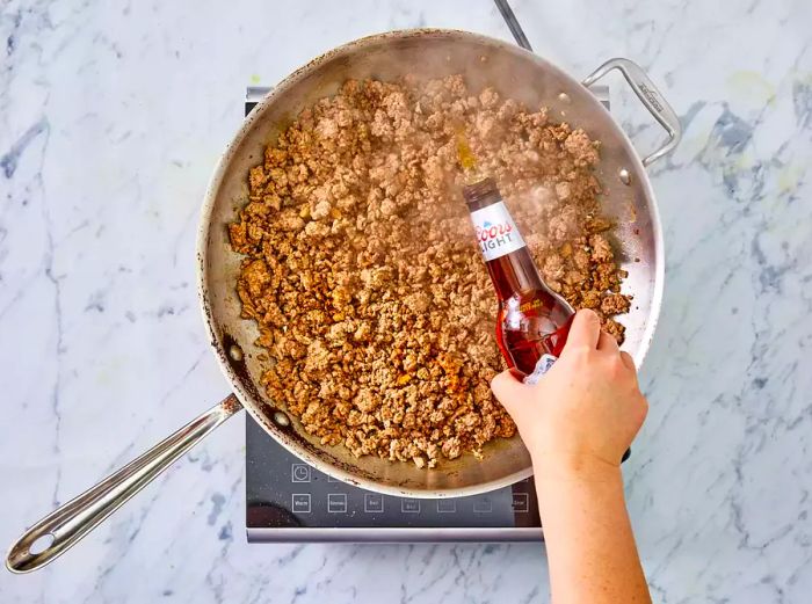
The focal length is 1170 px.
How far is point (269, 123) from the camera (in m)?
0.902
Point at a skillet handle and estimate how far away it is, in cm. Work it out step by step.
Position in the image: (110, 494)
Opposite edges: (8, 568), (238, 401)
Span in the image = sqrt((238 - 8)^2 + (568 - 401)^2) = 284 px
Real span ≈ 19.7 cm
Distance from the camera = focal length * real span / span in the image = 1170 * 19.7 / 284 = 81.2 cm
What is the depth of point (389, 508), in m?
0.927
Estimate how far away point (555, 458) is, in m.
0.788
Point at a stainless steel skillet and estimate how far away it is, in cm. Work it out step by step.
Position in the image: (243, 336)
Opposite edges: (11, 568), (632, 63)
Span in the image = sqrt((632 - 11)^2 + (568 - 63)^2) = 800 px
Real span ≈ 61.7 cm
Distance from the camera = focal length * real span / span in the image = 1170 * 61.7 / 800 = 90.2 cm
